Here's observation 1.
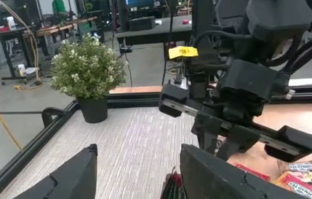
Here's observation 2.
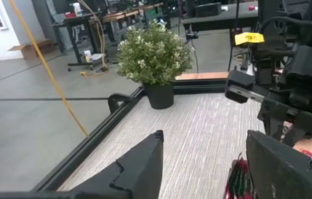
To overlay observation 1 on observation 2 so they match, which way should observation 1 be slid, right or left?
right
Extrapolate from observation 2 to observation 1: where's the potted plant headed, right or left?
left
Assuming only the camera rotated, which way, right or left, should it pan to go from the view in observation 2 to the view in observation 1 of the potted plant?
right
